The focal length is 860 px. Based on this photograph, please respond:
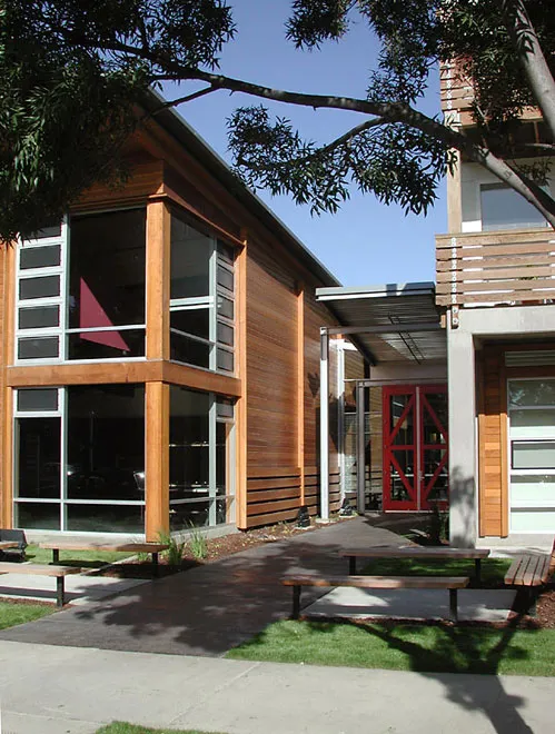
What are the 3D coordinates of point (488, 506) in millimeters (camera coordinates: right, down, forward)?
(3612, 2386, 14680)

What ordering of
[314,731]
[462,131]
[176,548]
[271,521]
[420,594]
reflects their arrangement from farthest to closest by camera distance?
[271,521] → [462,131] → [176,548] → [420,594] → [314,731]

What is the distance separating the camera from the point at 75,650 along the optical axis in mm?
7680

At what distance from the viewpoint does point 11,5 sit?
712cm

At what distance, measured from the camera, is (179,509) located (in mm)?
14672

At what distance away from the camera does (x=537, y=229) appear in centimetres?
1332

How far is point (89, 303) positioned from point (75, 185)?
25.2ft

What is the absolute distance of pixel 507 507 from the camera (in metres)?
14.6

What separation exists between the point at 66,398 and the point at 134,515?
2.36 meters

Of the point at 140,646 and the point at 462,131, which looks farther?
the point at 462,131

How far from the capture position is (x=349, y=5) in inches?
350

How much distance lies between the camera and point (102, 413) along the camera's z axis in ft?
47.7

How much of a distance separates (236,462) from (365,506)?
25.3ft

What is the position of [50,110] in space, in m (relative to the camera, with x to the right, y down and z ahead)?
(-1.76, -1.99, 6.65)

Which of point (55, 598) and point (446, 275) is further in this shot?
point (446, 275)

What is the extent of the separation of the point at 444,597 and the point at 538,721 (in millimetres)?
4330

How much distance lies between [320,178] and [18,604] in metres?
5.99

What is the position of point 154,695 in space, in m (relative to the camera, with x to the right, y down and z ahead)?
(-0.89, 2.37, 6.18)

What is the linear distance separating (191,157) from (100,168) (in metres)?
7.43

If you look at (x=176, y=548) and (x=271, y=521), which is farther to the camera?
(x=271, y=521)

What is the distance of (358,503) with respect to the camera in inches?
905

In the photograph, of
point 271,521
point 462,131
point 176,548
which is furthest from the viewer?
point 271,521

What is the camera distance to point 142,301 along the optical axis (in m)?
14.6
